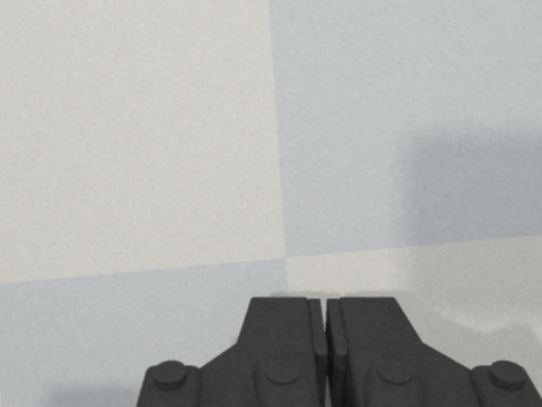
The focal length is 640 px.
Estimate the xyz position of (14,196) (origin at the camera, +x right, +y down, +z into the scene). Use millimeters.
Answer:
(-44, -1, 108)

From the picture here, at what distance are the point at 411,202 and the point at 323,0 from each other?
4.0 centimetres

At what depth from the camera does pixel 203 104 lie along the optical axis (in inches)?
4.37

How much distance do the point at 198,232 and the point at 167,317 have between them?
16 mm

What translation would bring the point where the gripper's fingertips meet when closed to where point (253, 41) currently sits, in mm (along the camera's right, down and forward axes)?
(-12, -49, 2)

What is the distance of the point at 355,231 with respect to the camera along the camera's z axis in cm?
11.6

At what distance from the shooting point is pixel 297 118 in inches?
4.47

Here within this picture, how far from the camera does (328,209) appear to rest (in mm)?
115

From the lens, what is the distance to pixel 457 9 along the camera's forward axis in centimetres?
11.6

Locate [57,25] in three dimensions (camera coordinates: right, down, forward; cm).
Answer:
(-3.6, -3.0, 10.7)

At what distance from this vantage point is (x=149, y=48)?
10.9 cm

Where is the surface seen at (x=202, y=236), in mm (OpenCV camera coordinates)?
(-12, 6, 113)

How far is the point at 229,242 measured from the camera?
0.11 metres

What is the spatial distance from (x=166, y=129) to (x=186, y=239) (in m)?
0.02

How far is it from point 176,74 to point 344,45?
0.099 ft

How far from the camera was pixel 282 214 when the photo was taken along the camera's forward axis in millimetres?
114

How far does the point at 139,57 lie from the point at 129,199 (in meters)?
0.02

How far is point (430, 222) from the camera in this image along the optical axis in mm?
118

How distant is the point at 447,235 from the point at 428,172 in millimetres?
12
